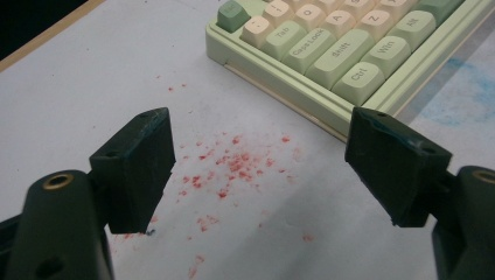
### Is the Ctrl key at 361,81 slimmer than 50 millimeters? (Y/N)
Y

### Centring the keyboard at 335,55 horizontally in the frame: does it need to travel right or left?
left

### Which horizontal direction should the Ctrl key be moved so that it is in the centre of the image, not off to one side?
left

